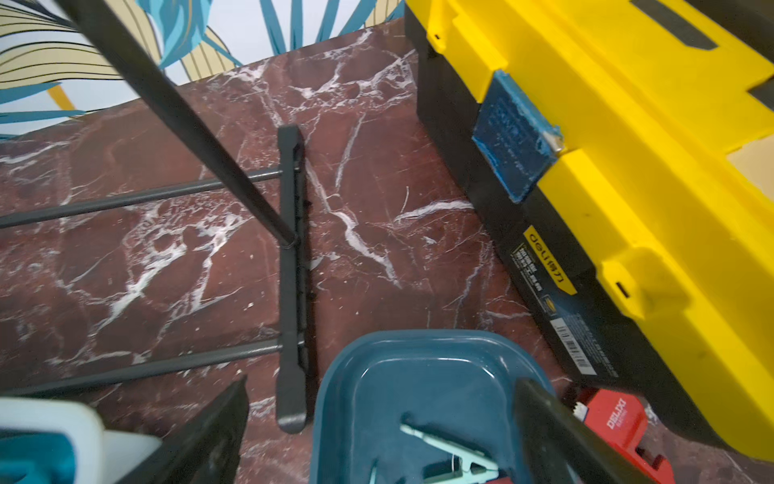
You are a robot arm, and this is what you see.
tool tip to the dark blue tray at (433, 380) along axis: 10.3 cm
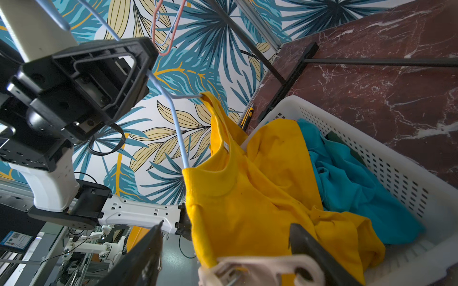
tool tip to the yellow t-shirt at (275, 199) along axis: 10.8 cm
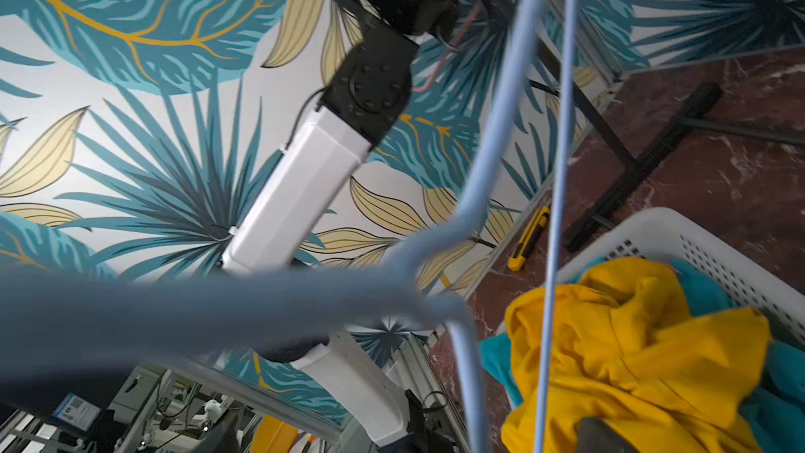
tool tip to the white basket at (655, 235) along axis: 30.8 cm
